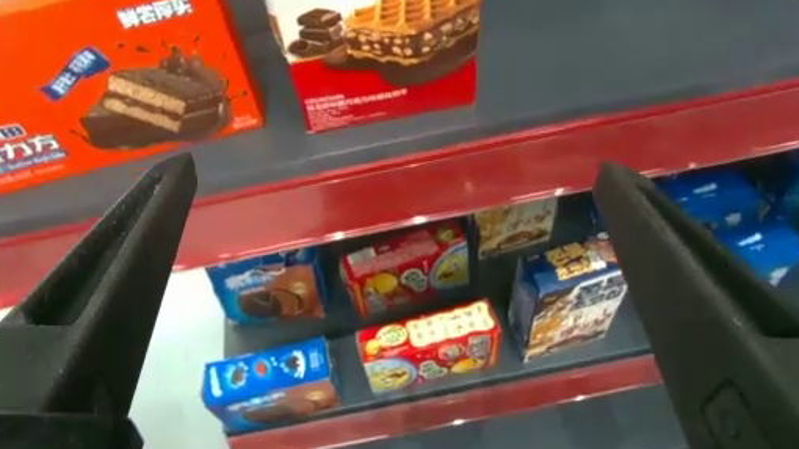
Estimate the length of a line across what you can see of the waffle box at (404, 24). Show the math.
Actual span ≈ 10.0 cm
Opposite edges: (271, 24), (480, 24)
Span in the image = 480 − 271 = 209 px
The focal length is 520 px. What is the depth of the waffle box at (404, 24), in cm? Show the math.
Depth = focal length × actual span ÷ span in the image = 520 × 10.0 ÷ 209 = 24.9 cm
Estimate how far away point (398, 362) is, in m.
0.55
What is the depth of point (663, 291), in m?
0.10
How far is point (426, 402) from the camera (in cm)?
57.9
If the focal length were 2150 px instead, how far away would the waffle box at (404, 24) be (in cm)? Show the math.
Depth = focal length × actual span ÷ span in the image = 2150 × 10.0 ÷ 209 = 102.9 cm
